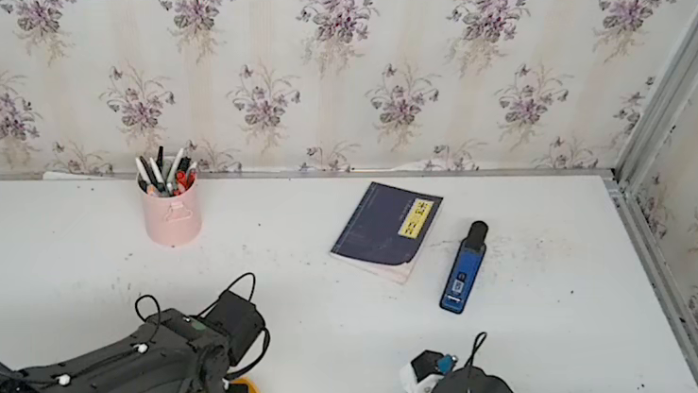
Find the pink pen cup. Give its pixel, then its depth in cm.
(178, 219), 106.8 cm
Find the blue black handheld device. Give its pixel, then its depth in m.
(464, 273), 1.040 m
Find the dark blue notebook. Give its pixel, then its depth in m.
(384, 234), 1.131 m
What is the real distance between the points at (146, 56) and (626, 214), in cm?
86.5
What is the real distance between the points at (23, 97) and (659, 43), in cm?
101.9
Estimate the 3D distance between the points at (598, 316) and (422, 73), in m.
0.471
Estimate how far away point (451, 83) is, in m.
1.137
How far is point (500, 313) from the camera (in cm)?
106.3
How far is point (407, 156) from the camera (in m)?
1.250
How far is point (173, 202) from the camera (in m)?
1.052
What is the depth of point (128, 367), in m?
0.578
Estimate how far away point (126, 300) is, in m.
1.070
